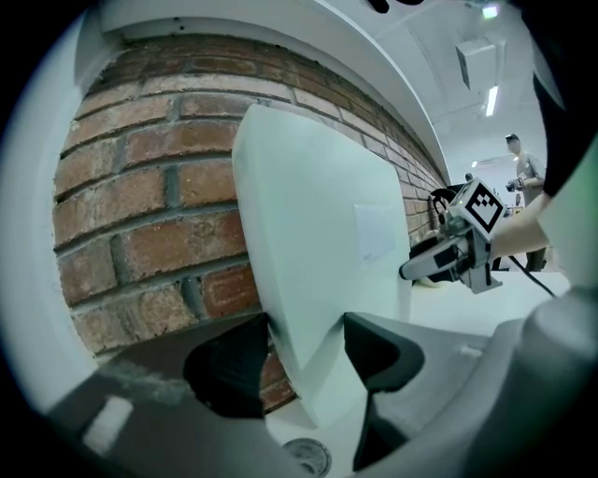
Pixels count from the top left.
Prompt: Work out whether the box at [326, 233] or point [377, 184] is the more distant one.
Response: Point [377, 184]

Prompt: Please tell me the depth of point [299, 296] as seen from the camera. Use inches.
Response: 3.0 inches

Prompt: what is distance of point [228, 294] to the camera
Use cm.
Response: 12.7 centimetres

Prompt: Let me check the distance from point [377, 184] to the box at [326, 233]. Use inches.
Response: 3.1 inches

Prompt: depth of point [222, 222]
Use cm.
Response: 12.9 centimetres

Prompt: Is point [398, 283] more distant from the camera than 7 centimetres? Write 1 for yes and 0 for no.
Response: 1

